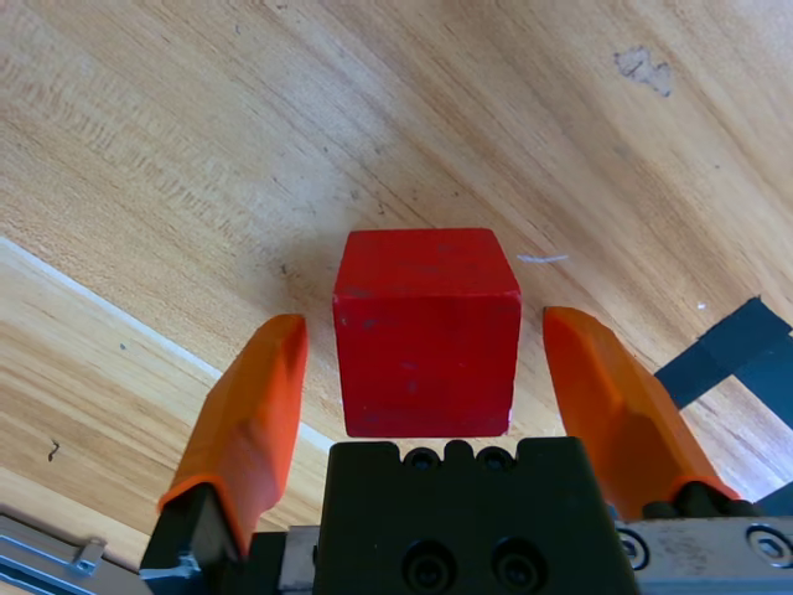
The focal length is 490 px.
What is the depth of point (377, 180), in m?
0.130
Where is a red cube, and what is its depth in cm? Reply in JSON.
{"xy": [424, 332], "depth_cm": 10.4}
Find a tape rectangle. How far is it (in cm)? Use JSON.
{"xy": [744, 348], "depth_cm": 15.5}
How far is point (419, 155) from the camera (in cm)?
12.7
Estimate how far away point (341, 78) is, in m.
0.119
